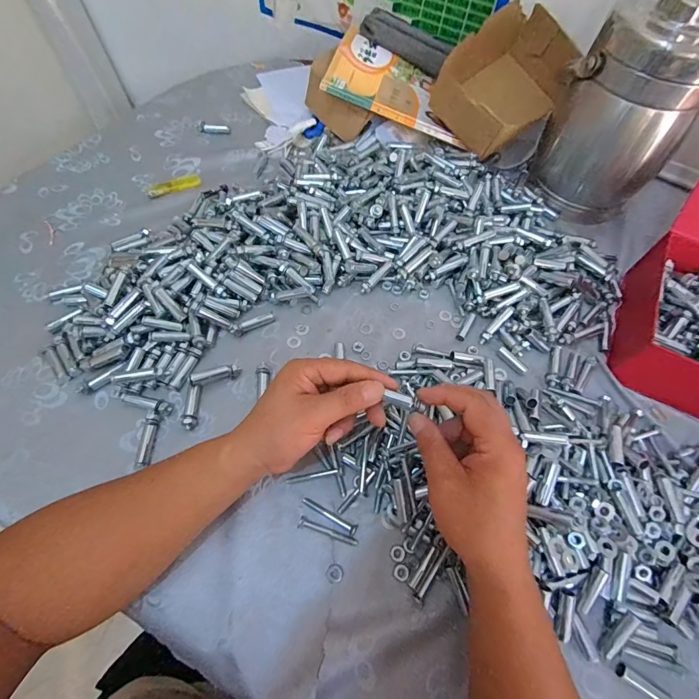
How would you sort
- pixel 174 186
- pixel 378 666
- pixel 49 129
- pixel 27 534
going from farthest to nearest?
pixel 49 129, pixel 174 186, pixel 378 666, pixel 27 534

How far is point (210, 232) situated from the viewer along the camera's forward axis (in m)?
0.480

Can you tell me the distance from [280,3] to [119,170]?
18.70 inches

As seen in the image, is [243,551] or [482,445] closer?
[482,445]

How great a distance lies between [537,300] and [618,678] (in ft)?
1.191

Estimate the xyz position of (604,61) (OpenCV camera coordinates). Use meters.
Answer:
(0.289, -0.326, 0.434)

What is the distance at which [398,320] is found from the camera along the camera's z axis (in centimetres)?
46.9

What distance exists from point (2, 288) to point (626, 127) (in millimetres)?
791

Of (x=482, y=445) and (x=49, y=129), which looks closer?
(x=482, y=445)

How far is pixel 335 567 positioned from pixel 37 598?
215 millimetres

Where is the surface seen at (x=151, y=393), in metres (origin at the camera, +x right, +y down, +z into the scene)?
(-0.214, 0.048, 0.407)

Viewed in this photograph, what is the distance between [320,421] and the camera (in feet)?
0.972

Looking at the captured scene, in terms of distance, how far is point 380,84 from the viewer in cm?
61.4

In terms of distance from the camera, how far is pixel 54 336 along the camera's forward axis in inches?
16.65

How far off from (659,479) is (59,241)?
0.734 meters

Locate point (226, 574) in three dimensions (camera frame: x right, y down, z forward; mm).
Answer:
(-106, 194, 323)

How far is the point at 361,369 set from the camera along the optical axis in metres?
0.318

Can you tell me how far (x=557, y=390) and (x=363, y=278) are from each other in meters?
0.262

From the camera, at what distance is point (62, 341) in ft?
1.358

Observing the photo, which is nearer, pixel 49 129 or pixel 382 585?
pixel 382 585

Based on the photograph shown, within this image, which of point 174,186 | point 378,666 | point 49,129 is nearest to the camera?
point 378,666

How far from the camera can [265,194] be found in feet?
1.695

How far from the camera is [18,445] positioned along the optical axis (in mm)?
367
